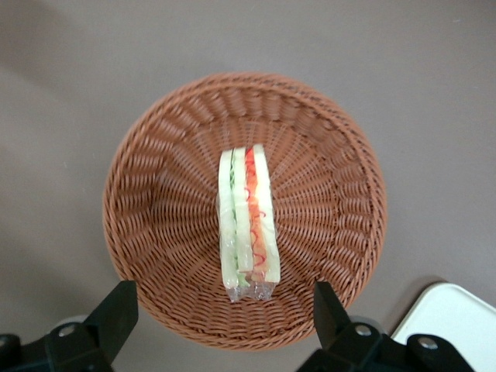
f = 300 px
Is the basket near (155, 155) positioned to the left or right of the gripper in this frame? left
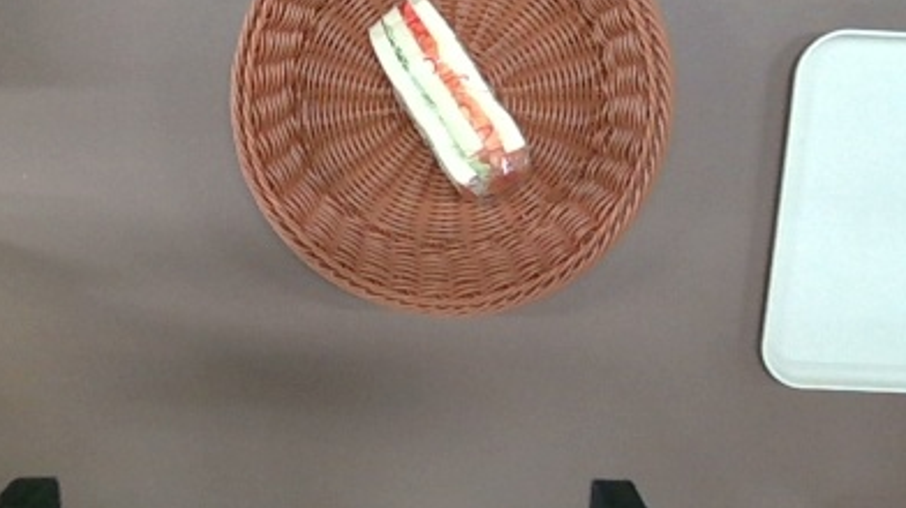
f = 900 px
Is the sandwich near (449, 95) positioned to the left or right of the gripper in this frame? right
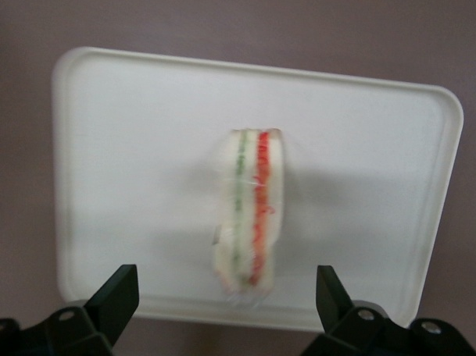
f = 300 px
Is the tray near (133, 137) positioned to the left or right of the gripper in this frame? left
